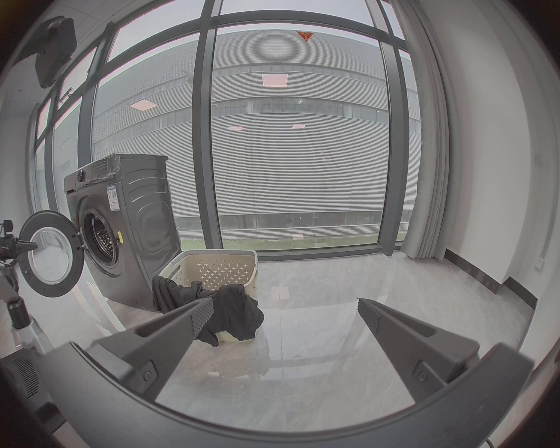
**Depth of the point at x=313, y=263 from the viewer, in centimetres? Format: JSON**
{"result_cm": 117.7}

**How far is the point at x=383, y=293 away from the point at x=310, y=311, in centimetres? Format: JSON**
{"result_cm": 47.8}

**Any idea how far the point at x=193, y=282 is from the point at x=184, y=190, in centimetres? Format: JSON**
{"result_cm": 88.0}

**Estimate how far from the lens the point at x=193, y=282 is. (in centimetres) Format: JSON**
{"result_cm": 47.4}

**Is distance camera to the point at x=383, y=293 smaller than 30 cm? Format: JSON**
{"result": false}

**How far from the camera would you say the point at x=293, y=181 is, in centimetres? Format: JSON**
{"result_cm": 111.2}

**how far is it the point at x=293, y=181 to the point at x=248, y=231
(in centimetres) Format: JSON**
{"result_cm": 52.1}

